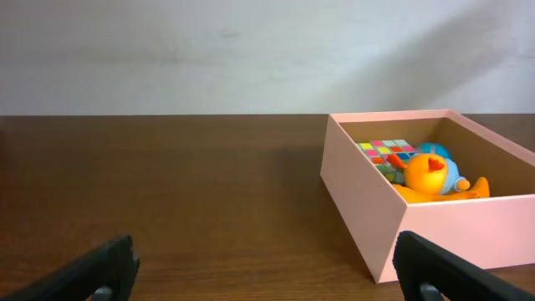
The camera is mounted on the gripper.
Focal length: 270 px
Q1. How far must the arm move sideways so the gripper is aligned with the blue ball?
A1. 23.0 cm right

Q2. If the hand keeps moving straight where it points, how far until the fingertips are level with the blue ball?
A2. 27.7 cm

